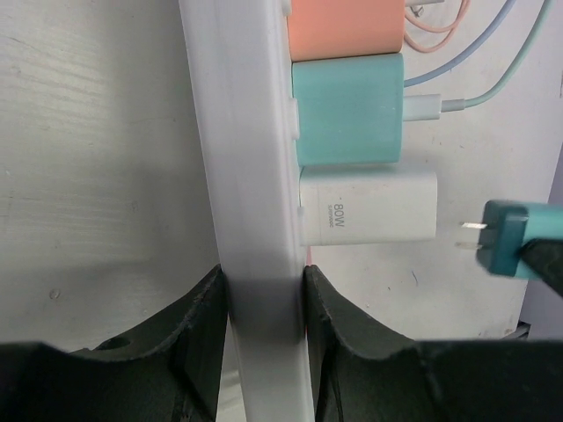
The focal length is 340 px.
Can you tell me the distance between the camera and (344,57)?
0.126 meters

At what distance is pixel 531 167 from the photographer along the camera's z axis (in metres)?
0.512

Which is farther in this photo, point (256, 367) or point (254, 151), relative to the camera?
point (256, 367)

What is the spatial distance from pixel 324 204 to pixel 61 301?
4.55 inches

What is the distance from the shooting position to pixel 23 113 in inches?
4.79

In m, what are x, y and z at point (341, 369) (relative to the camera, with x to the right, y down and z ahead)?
(0.010, 0.029, 0.063)

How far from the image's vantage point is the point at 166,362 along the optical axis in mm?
61

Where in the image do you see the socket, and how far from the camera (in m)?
(251, 159), 0.112 m

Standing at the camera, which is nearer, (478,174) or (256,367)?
(256,367)

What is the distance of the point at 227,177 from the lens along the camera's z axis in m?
0.113

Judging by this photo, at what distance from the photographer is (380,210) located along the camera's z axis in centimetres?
13.6

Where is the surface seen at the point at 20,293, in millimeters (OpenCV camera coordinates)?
(-103, 31, 131)

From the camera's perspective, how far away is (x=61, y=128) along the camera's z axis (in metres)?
0.130

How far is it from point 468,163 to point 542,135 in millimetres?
256

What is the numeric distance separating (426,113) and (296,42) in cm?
5.7

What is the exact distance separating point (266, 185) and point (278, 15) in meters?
0.053

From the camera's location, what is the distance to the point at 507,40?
37.0 centimetres

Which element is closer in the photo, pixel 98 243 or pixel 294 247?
pixel 294 247
